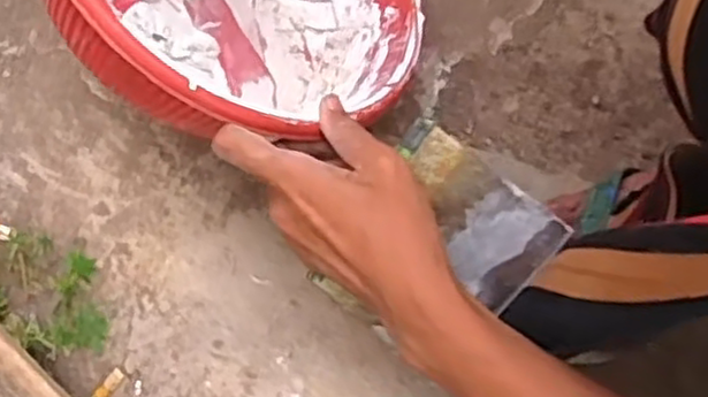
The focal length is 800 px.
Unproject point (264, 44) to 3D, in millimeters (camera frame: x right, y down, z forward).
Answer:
(-65, -110, 560)

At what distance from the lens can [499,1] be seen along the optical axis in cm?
60.5

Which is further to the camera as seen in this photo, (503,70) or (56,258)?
(503,70)

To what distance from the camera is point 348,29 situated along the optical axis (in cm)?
55.4

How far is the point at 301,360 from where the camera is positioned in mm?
541

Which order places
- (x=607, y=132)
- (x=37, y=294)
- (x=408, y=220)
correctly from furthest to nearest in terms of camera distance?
(x=607, y=132) → (x=37, y=294) → (x=408, y=220)

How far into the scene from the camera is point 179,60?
50.4 centimetres

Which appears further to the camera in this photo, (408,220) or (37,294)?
(37,294)

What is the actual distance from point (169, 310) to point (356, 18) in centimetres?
23.6

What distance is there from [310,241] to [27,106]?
10.42 inches

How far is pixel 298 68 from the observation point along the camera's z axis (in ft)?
1.814

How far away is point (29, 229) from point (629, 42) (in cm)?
44.8

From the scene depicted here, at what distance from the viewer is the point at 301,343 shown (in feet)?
1.779

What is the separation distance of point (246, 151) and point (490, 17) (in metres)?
0.285

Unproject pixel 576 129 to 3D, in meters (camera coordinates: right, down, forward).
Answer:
(0.156, -0.051, 0.595)

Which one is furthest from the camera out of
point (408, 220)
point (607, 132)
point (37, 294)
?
point (607, 132)

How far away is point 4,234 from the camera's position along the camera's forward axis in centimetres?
51.4

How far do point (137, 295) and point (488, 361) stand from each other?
10.44 inches

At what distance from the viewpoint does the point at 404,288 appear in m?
0.371

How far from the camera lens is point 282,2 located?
1.882 feet

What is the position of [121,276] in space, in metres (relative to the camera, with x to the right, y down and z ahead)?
(-0.158, 0.053, 0.529)

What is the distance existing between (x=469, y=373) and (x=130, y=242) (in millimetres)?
267
